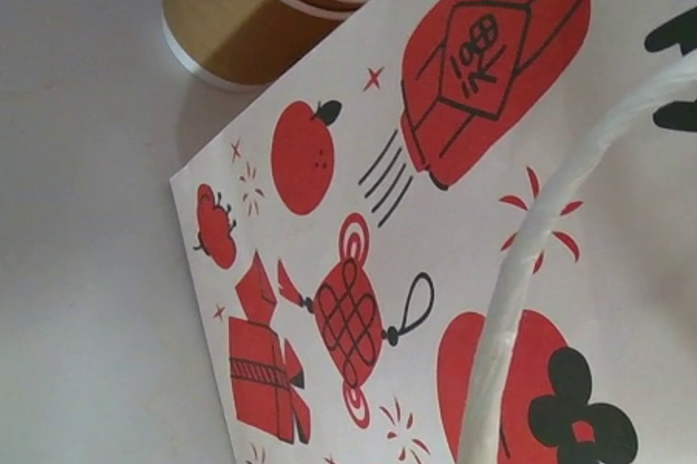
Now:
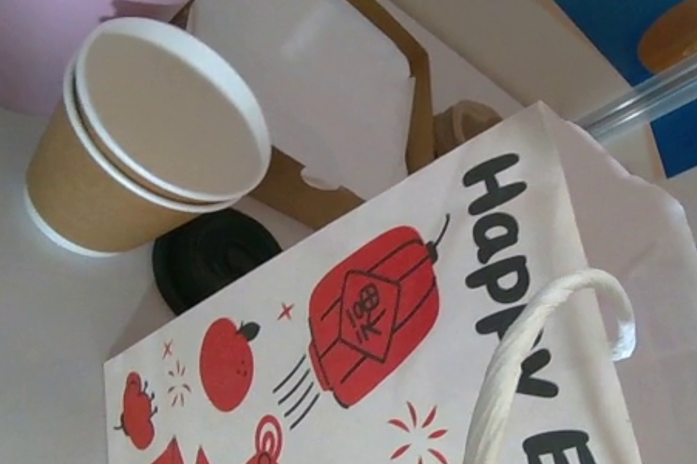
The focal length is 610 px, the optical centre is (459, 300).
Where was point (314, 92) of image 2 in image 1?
out of view
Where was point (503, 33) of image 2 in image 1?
out of view
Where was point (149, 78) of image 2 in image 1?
out of view
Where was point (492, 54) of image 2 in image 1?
out of view
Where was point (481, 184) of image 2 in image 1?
out of view
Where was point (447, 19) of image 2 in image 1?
out of view
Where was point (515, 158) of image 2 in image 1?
out of view
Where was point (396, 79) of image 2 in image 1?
out of view
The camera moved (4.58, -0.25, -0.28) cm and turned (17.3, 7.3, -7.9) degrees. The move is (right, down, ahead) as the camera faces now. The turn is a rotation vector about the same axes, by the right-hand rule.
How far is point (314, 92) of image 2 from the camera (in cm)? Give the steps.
In image 1: out of view, so can't triangulate
Estimated depth ≈ 45.6 cm
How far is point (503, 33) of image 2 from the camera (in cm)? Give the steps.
In image 1: out of view, so can't triangulate
Estimated depth ≈ 73.9 cm
